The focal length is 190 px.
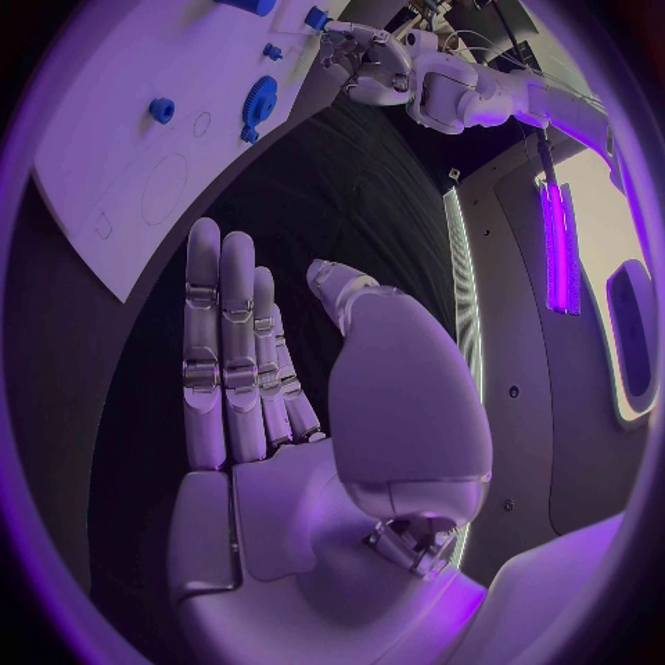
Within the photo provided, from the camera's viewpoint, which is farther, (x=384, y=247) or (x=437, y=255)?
(x=437, y=255)

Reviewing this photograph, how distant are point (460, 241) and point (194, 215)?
250.3cm

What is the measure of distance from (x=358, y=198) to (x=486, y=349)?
53.73 inches

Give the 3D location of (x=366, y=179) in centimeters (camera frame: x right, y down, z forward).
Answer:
(28.3, -88.2, 116.3)

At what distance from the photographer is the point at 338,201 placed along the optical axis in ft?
3.14

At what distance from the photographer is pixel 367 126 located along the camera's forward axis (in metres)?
1.38

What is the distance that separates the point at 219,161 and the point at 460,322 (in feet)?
6.18

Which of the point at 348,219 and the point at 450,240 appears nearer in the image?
the point at 348,219

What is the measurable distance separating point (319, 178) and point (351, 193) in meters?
0.24

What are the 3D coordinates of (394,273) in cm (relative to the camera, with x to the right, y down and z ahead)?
(44.0, -30.8, 116.2)

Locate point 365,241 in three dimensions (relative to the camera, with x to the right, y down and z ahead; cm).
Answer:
(22.3, -42.6, 104.1)

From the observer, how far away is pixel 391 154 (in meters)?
1.53

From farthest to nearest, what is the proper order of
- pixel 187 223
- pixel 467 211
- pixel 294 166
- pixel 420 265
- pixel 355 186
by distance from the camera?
pixel 467 211 > pixel 420 265 > pixel 355 186 > pixel 294 166 > pixel 187 223

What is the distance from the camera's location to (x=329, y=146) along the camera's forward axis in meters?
0.98

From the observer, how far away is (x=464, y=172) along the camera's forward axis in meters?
1.97

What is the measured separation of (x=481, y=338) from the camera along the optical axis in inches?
49.95

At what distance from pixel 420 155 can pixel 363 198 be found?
82.76 inches

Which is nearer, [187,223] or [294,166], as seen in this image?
[187,223]

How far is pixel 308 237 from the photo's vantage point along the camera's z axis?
31.85 inches

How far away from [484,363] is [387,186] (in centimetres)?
140.0

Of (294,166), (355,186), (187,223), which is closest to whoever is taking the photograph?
(187,223)

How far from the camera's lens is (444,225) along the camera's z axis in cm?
205.6

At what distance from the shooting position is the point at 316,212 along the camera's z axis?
2.792 ft
